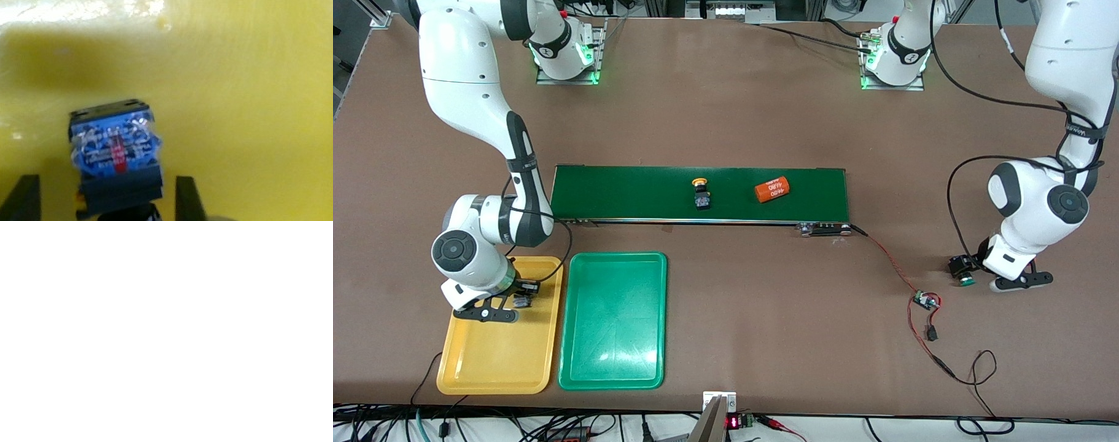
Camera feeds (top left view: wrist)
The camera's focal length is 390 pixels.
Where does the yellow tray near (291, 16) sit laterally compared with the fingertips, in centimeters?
9.1 right
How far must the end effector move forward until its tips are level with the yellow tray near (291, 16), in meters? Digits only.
0.038
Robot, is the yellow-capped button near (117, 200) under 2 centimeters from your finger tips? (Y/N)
Y.
